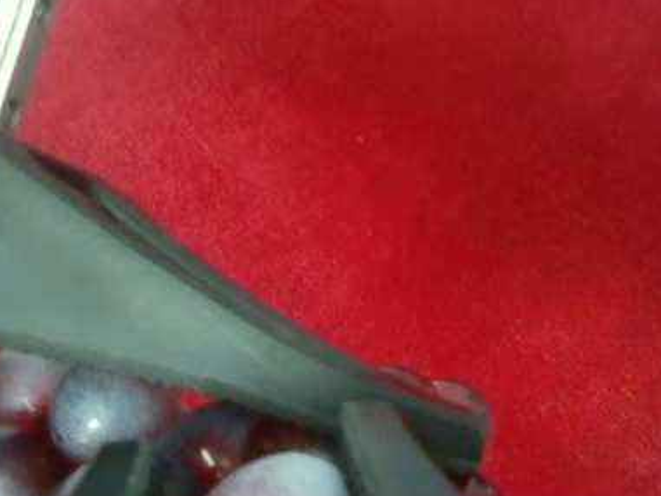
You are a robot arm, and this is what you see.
depth reading for pixel (280,366): 0.12 m
distance camera to pixel (630,40): 0.50 m
pixel (382,136) z distance from camera: 0.56 m
pixel (573,56) z distance from camera: 0.51 m
pixel (512,444) depth (from camera): 0.45 m
distance from camera to pixel (451,205): 0.52 m
pixel (436,61) ↔ pixel (382,136) distance: 0.05 m
Euclidean pixel (512,444)–pixel (280,366): 0.34 m
